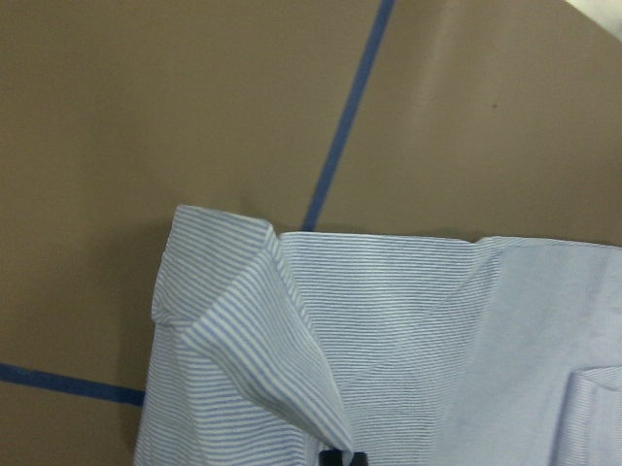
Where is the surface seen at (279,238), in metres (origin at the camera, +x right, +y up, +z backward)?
(-0.023, -0.002, -0.327)

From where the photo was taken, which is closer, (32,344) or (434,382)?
(32,344)

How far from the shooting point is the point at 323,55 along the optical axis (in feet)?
1.095

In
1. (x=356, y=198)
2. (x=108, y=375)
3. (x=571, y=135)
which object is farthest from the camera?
(x=571, y=135)

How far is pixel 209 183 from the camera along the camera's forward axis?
0.308 metres

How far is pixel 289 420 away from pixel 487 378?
26.8cm

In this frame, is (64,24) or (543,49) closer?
(64,24)

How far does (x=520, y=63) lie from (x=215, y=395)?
0.386 meters

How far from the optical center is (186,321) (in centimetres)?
21.1

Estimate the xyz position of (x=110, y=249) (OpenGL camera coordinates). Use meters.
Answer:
(-0.128, -0.008, -0.287)

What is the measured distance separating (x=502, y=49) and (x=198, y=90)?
273mm

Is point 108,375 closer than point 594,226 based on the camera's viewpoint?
Yes

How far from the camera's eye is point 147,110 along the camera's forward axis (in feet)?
0.945

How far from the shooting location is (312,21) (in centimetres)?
32.8

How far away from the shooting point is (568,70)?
434mm

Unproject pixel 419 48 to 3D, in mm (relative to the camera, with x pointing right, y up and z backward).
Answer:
(87, 152, -366)

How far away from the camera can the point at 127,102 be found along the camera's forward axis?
0.283 metres

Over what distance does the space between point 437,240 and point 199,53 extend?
234 mm

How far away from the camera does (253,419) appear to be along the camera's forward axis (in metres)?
0.207

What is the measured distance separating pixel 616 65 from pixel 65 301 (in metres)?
0.545

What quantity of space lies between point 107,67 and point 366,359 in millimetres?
268

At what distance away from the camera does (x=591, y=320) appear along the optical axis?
0.457 m

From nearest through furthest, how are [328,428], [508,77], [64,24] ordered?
[328,428] → [64,24] → [508,77]
